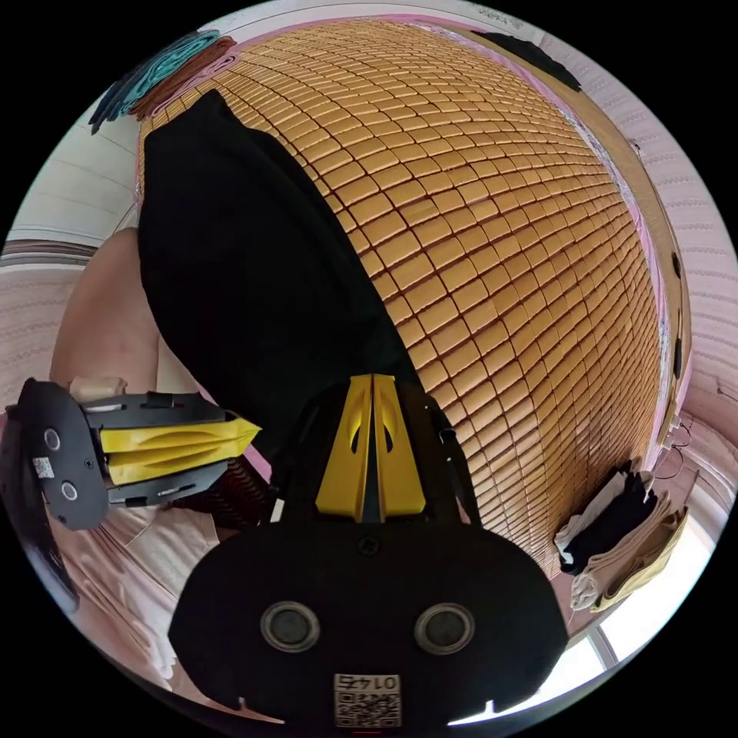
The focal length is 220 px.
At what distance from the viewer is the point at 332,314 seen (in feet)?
0.66

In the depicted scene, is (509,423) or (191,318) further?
(509,423)

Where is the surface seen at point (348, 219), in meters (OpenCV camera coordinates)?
(-0.023, -0.163, 0.187)

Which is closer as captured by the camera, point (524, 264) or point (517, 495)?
point (524, 264)

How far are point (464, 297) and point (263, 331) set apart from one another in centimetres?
21.5

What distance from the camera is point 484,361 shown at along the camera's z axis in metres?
0.23

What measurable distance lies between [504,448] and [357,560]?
28.4 centimetres

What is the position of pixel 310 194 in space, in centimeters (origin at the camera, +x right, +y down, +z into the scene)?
(-6.3, -19.0, 17.2)

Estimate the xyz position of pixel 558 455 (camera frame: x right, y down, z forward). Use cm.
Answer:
(31.6, 13.1, 26.7)

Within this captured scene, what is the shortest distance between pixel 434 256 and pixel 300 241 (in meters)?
0.14

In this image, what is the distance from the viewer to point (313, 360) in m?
0.21

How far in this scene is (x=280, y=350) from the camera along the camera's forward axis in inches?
8.06

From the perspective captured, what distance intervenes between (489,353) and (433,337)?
0.235ft

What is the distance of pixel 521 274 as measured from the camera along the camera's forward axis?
8.42 inches

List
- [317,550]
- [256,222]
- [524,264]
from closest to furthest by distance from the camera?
[317,550] → [256,222] → [524,264]

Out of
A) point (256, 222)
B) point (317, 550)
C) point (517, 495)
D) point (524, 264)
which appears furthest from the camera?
point (517, 495)

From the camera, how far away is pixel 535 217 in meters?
0.20

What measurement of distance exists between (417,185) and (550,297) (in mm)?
223

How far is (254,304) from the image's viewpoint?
0.631 feet

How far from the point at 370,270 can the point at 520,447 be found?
29.8 centimetres

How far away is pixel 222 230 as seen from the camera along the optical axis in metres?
0.17

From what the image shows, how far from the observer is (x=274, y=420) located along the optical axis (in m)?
0.22

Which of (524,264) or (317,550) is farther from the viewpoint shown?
(524,264)
